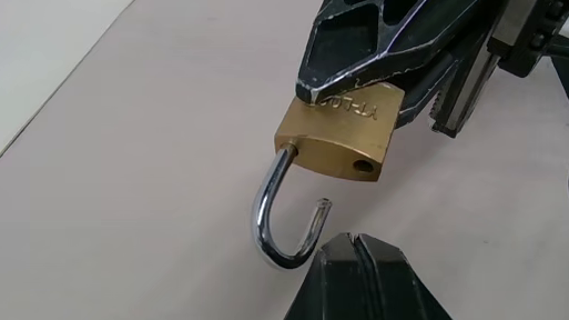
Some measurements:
- What's the minimum gripper opening that fits around the brass padlock located at (335, 140)?
- 0.9 inches
